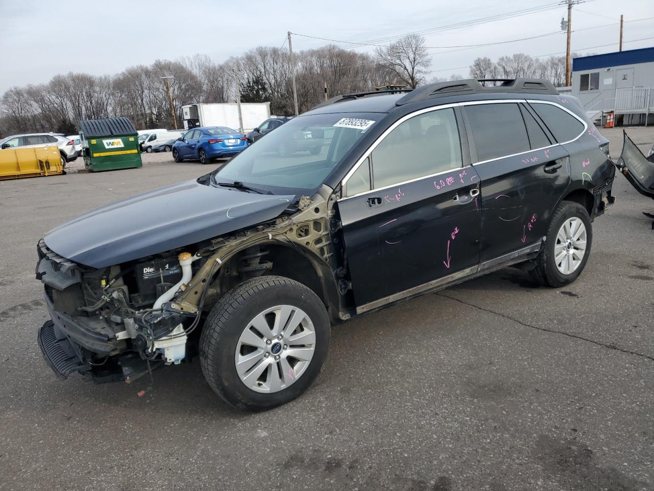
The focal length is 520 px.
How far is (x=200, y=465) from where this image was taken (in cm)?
269

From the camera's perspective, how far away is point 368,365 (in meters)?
3.62

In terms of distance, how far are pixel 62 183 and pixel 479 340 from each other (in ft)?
56.3

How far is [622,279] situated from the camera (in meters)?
5.05

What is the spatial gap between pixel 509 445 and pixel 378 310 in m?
1.24

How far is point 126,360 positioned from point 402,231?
74.8 inches

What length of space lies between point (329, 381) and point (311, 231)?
1.02m

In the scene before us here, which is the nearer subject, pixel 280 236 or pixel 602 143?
pixel 280 236

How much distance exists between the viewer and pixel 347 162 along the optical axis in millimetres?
3430

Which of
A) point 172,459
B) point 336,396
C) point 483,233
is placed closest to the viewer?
point 172,459

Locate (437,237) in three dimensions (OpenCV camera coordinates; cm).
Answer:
(80, -6, 372)

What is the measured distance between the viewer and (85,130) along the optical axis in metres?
20.5

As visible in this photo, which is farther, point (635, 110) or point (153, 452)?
point (635, 110)

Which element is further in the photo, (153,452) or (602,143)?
(602,143)

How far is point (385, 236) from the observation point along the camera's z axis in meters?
3.44

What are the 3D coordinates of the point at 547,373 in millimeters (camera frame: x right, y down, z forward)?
(1447, 838, 3389)

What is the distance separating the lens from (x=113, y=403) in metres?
3.35

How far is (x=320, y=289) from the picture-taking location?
11.4ft

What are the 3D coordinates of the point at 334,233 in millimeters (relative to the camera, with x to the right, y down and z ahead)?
(48, -75, 3359)

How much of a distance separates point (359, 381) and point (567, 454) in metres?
1.30

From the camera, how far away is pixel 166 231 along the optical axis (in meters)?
2.94

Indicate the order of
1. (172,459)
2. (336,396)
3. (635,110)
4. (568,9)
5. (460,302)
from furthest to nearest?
(568,9), (635,110), (460,302), (336,396), (172,459)

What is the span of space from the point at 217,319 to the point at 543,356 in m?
2.27
